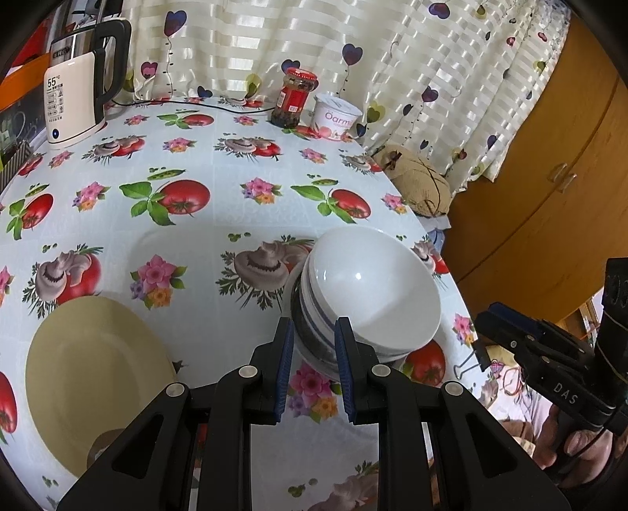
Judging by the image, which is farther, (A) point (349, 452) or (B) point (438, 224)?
(B) point (438, 224)

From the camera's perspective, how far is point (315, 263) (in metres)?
0.161

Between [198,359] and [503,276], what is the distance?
104.9 cm

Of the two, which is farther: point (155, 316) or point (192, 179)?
point (192, 179)

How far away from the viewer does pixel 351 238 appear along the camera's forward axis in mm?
188

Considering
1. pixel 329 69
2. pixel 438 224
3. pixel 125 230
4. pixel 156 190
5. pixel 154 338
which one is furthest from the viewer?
pixel 438 224

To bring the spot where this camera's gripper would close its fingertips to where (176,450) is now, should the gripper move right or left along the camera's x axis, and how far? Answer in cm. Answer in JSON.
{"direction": "left", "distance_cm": 3.6}

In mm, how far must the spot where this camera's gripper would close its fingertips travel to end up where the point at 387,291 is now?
89

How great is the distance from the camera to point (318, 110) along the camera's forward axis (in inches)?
17.96

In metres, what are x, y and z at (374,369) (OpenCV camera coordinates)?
(0.022, 0.037, 0.077)

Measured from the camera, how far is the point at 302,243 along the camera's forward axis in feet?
0.927

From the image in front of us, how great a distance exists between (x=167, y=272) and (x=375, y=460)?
0.262 meters

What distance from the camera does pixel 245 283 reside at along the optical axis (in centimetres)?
22.6

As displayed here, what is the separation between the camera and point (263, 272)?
0.240 metres

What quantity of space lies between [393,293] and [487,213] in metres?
0.921

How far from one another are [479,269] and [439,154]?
51.0 centimetres

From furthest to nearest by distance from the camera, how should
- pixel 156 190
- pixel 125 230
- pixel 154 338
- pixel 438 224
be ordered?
pixel 438 224, pixel 156 190, pixel 125 230, pixel 154 338

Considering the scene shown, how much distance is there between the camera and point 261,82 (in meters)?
0.455

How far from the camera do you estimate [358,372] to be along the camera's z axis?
0.256 feet

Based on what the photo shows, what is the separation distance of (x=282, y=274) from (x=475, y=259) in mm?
968

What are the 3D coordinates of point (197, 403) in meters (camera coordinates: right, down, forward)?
(-0.039, 0.046, 0.064)

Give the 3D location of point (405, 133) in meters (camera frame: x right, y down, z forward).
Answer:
(0.333, -0.466, 0.727)

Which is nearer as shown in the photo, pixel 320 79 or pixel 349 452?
pixel 349 452

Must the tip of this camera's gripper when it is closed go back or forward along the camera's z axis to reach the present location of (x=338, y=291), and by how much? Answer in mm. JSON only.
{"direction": "forward", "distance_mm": 48}

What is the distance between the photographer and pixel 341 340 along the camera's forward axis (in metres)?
0.096

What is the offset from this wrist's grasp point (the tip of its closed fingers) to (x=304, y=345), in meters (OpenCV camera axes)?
(-0.005, 0.023, 0.034)

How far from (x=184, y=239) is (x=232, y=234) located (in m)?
0.055
